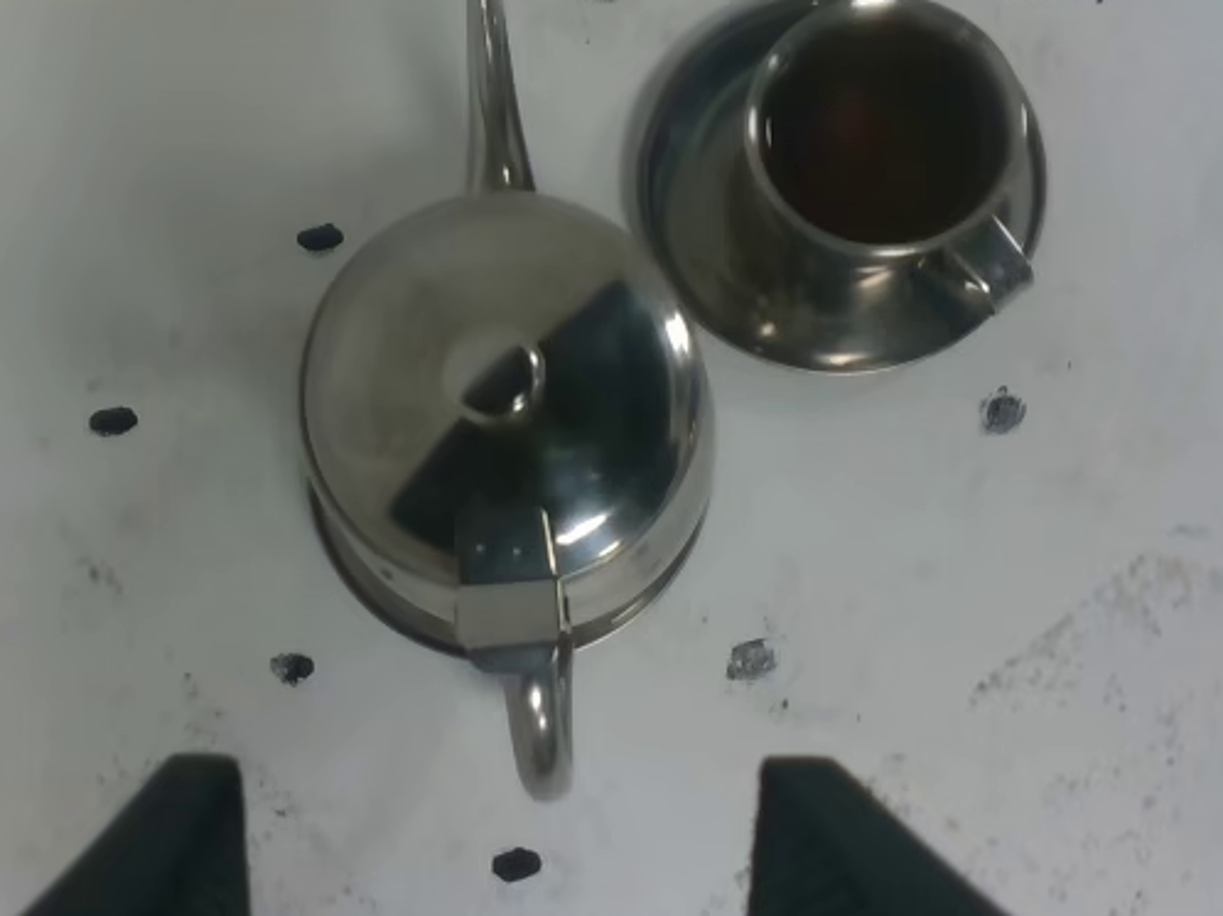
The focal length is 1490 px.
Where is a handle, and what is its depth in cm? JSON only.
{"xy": [986, 259], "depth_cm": 32.9}
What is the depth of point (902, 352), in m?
0.34
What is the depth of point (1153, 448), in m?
0.34
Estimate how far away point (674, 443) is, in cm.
26.8
